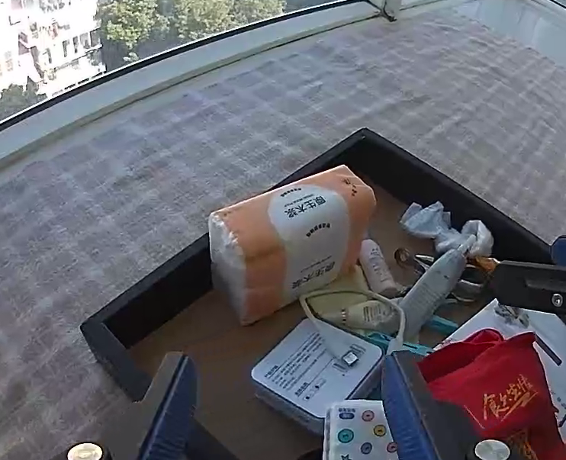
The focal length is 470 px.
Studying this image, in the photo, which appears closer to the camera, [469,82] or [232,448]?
[232,448]

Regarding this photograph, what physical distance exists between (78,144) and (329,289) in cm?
30.6

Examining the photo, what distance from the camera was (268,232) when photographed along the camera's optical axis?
0.29m

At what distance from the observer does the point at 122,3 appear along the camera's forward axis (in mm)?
472

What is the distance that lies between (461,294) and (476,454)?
1.047ft

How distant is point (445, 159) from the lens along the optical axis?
52.1 cm

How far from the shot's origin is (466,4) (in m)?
0.99

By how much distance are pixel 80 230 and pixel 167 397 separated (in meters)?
0.33

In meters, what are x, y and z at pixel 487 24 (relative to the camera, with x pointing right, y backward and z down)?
(0.457, -0.911, -0.463)

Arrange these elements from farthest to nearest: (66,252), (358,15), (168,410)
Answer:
1. (358,15)
2. (66,252)
3. (168,410)

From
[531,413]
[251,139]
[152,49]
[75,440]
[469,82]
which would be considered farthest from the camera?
[469,82]

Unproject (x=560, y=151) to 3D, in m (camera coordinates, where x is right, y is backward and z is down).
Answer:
(0.396, -0.582, -0.114)

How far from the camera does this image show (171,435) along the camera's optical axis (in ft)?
0.31

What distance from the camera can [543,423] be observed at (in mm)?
229

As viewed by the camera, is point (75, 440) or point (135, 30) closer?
point (75, 440)

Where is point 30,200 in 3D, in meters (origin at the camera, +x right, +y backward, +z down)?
(-0.242, -0.403, -0.029)

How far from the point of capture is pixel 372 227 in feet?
1.40

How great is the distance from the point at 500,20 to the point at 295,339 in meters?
1.01

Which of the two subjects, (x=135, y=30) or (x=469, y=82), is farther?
(x=469, y=82)

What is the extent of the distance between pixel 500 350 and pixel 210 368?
194mm

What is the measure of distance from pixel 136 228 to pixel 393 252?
0.747 ft

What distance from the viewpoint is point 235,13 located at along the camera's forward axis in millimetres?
610

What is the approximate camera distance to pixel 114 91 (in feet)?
1.67
